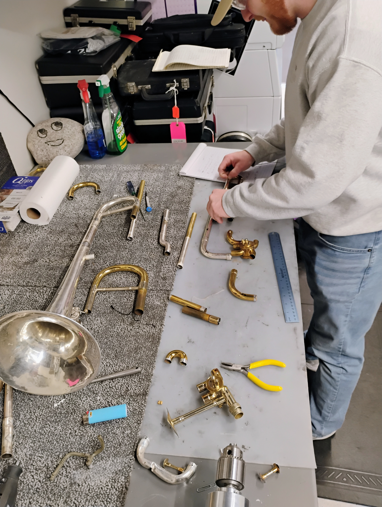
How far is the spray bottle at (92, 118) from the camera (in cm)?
150.3
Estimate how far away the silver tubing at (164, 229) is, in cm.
116.7
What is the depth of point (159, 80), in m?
1.586
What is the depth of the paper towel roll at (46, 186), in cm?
132.1
